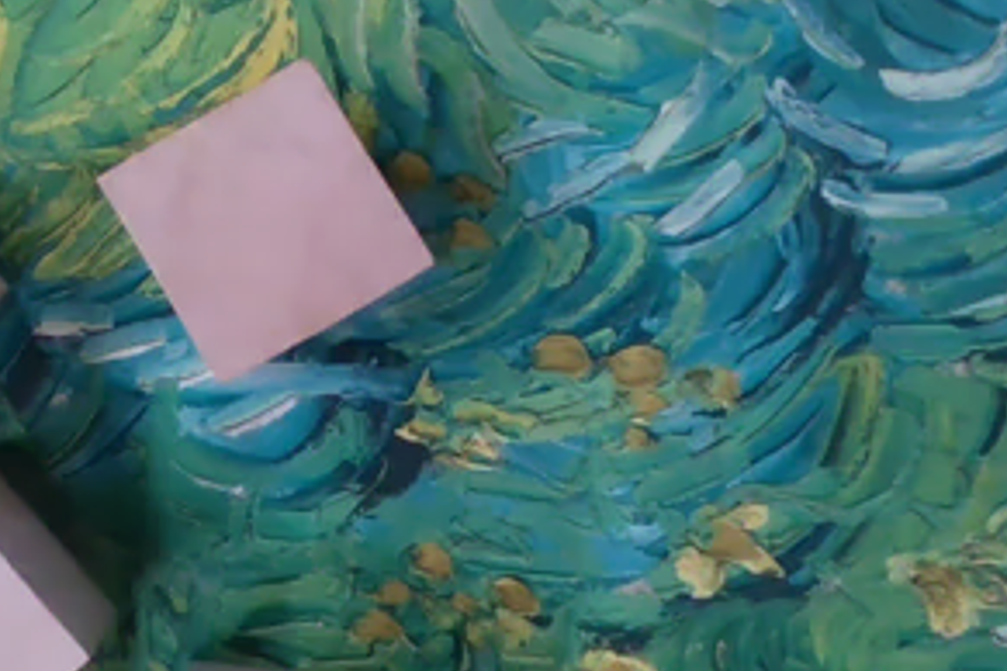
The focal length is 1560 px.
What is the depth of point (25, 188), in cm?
41.9
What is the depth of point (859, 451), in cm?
42.7
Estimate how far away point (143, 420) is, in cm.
42.0
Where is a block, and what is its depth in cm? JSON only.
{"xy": [257, 205], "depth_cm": 36.3}
